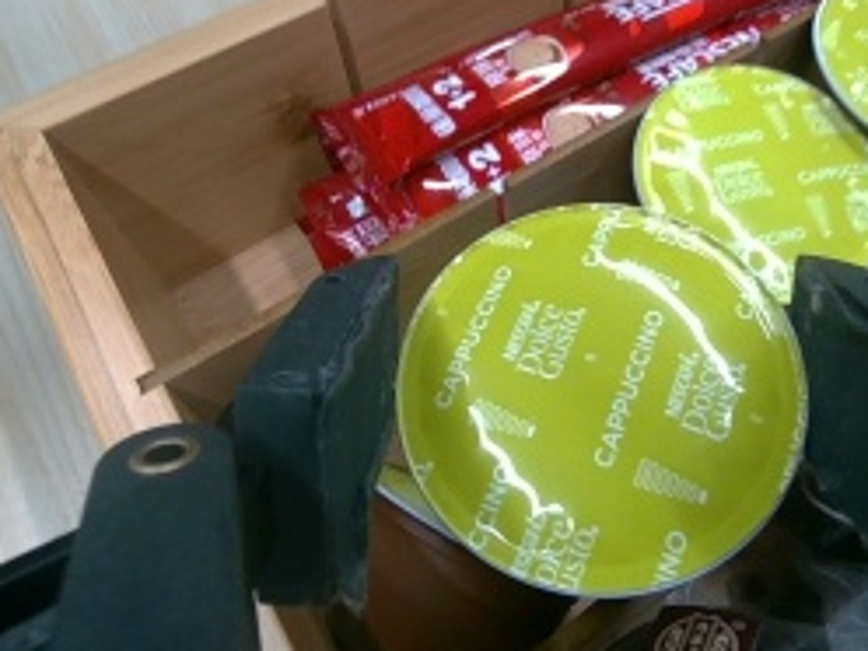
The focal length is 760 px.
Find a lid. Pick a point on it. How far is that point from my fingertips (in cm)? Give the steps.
Where the fingertips would meet: pixel (587, 302), depth ≈ 11.2 cm
Lid: pixel (603, 386), depth ≈ 8.7 cm
Ahead = object depth - fingertip depth = 8.7 - 11.2 = -2.5 cm
Right of the fingertips ≈ 0.0 cm
Down from the fingertips ≈ 0.8 cm
Total distance = √(ahead² + right² + down²) = √((-2.5)² + 0.0² + 0.8²) = 2.6 cm
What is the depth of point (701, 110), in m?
0.154
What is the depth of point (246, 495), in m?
0.069
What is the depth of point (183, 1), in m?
0.291
